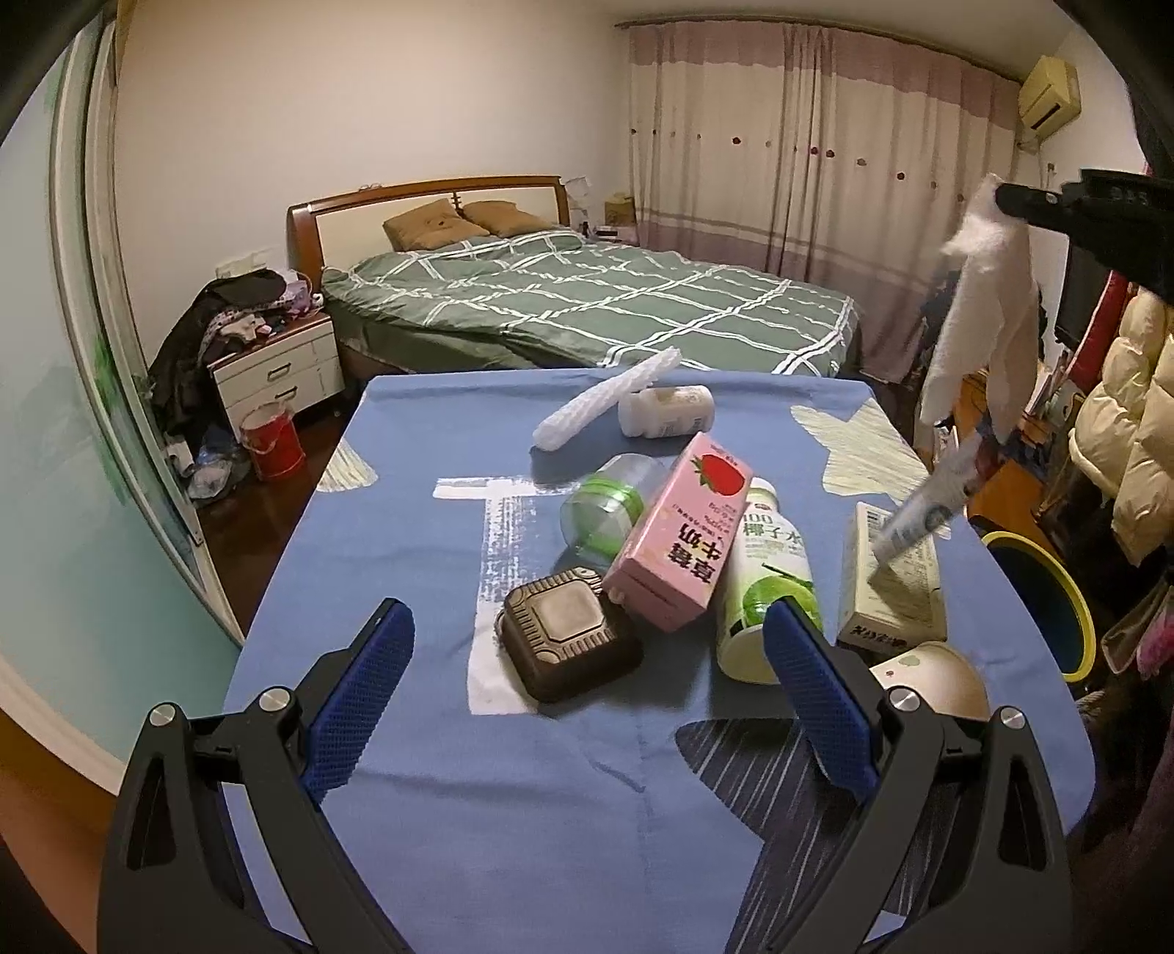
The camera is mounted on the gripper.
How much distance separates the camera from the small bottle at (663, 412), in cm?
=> 39.7 centimetres
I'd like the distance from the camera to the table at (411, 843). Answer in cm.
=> 14.9 centimetres
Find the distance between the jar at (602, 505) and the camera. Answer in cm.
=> 27.4 centimetres
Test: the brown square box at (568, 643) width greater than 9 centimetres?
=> no
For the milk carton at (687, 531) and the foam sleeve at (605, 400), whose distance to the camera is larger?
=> the foam sleeve
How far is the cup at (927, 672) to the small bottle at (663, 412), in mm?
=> 301 millimetres
